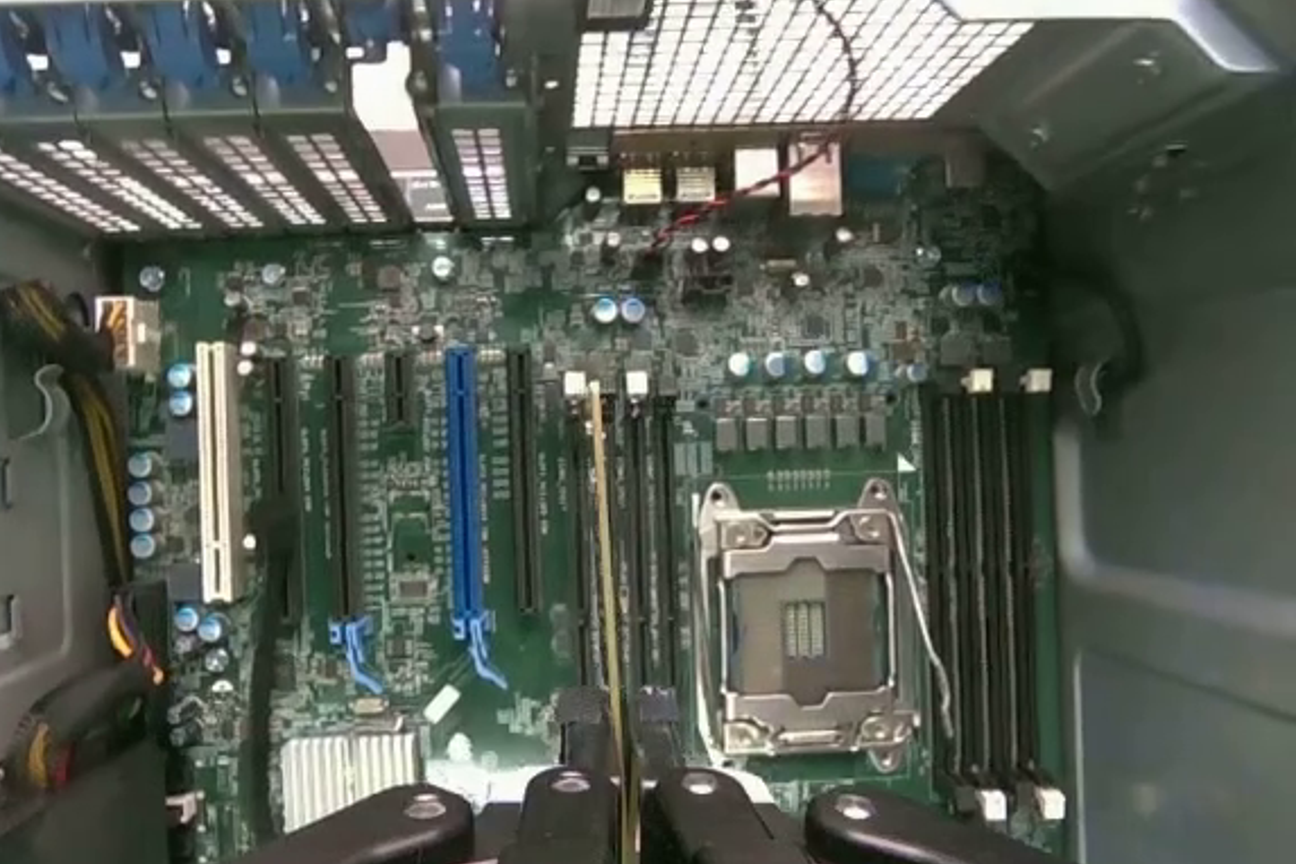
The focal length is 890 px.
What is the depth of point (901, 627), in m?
0.311
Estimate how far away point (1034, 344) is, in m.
0.317
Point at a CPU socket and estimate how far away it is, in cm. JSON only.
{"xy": [801, 625], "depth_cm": 30.9}
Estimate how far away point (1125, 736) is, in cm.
28.4
